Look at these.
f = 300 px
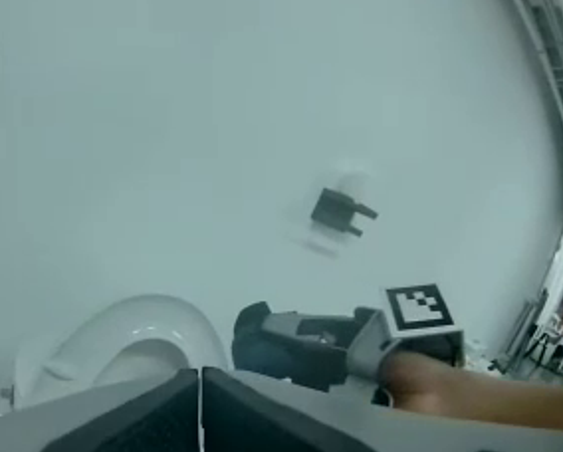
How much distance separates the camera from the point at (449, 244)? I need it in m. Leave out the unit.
1.499
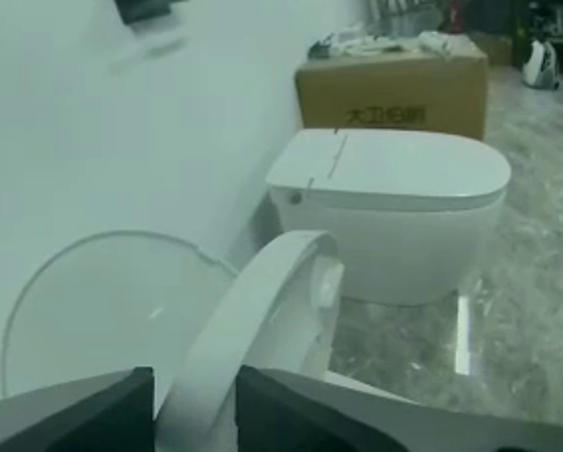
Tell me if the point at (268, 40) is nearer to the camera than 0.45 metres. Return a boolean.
False
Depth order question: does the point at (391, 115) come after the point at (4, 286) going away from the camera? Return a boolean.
True
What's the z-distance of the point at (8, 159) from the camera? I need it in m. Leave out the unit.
0.332
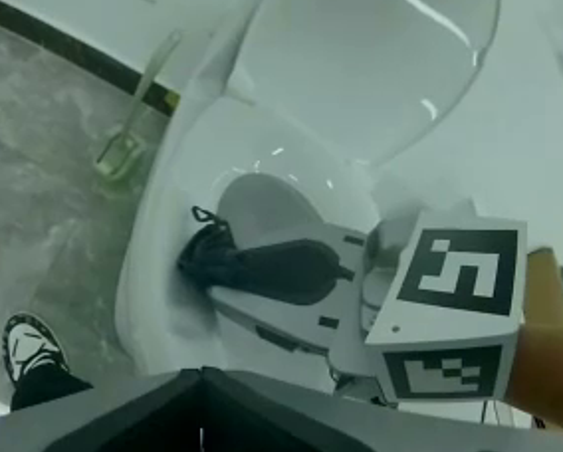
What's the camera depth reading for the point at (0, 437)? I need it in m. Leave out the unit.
0.039
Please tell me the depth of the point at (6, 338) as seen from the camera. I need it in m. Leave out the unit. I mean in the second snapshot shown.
0.156
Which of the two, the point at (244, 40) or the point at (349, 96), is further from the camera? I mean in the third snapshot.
point at (349, 96)
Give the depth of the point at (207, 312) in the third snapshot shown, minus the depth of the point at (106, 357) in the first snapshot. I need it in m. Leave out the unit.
-0.107
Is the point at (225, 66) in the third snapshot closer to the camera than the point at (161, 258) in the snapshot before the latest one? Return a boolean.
False
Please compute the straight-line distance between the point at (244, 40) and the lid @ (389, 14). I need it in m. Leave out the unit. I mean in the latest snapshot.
0.215
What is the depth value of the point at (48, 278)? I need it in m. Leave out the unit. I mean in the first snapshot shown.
0.540
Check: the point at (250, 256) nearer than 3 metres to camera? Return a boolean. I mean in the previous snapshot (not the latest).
True
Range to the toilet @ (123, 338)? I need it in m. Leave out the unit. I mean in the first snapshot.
0.379
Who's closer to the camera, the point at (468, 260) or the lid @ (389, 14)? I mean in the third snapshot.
point at (468, 260)
